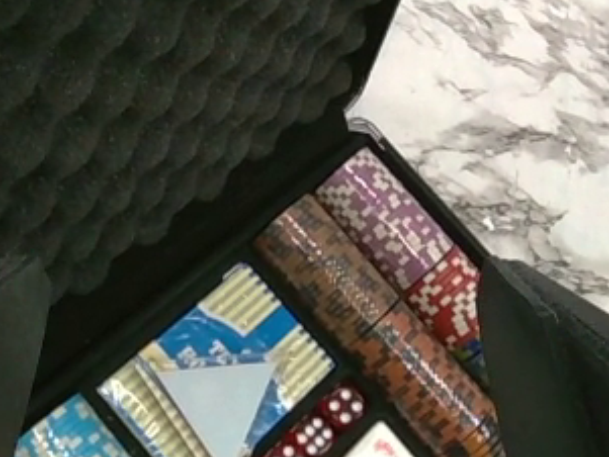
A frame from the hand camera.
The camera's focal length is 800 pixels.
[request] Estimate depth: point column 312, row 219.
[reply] around 38.0cm
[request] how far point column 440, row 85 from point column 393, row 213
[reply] around 13.2cm
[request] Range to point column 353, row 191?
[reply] around 39.5cm
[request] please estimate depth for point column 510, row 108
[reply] around 50.4cm
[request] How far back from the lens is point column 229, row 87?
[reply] around 31.0cm
